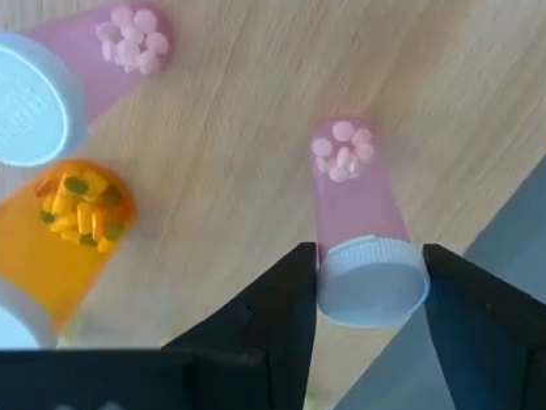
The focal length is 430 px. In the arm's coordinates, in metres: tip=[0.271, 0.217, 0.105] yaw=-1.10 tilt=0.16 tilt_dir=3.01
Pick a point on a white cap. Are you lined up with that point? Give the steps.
White cap: pixel (372, 284)
Where the gripper would land: (371, 261)
Offset right in the image ≈ 0.000 m
Offset up in the image ≈ 0.004 m
Image right, in the arm's axes = (cos(yaw), sin(yaw)) = (cos(-1.10), sin(-1.10)) = (0.454, -0.891)
Image up, in the arm's axes = (-sin(yaw), cos(yaw)) = (0.891, 0.454)
Move = offset right × image right + offset up × image up = 0.000 × (0.454, -0.891) + 0.004 × (0.891, 0.454) = (0.004, 0.002) m
Target = tip + move = (0.271, 0.217) + (0.004, 0.002) = (0.275, 0.219) m
Length of the move = √(0.004² + 0.002²) = 0.004 m
Lined up (within 0.02 m)? 0.004 < 0.02, so yes
